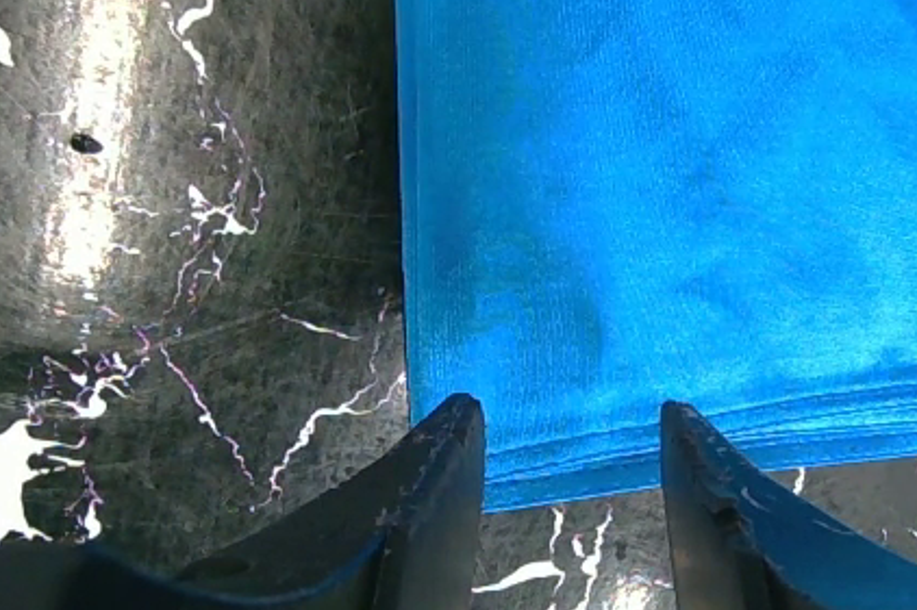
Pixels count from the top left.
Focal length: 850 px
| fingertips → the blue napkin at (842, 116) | 3.3 inches |
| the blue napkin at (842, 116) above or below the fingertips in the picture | above |
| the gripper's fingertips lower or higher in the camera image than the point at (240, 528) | higher |
